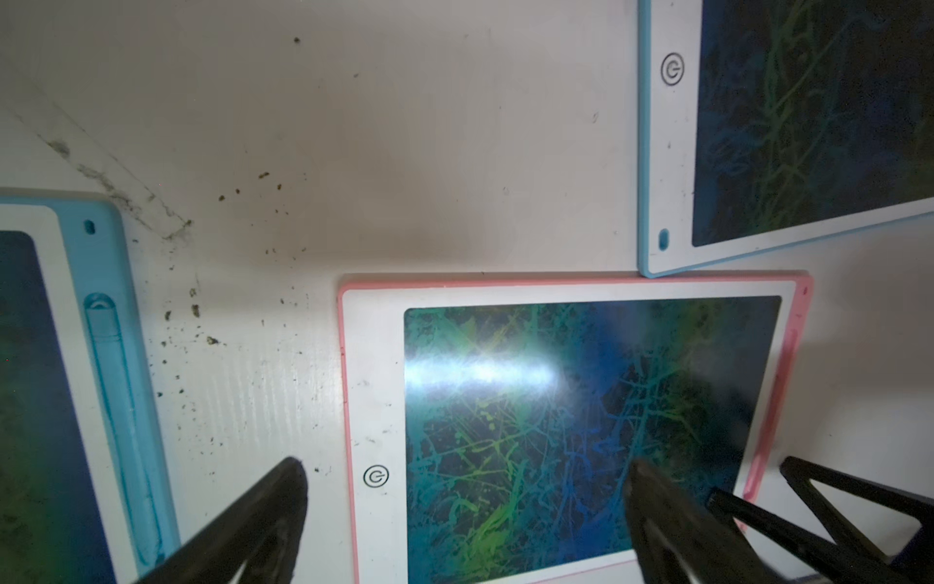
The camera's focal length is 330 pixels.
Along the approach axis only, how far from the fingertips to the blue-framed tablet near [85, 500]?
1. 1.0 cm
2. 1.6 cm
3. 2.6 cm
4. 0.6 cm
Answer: 3
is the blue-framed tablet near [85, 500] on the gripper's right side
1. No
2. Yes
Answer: 1
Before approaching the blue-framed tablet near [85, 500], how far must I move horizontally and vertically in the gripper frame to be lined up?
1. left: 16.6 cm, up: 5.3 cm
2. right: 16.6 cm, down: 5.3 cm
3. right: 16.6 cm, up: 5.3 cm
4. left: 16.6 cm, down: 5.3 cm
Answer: 4
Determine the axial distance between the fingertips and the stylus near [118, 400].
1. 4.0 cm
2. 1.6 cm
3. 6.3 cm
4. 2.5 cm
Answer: 1
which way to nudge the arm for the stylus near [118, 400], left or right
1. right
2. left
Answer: 2
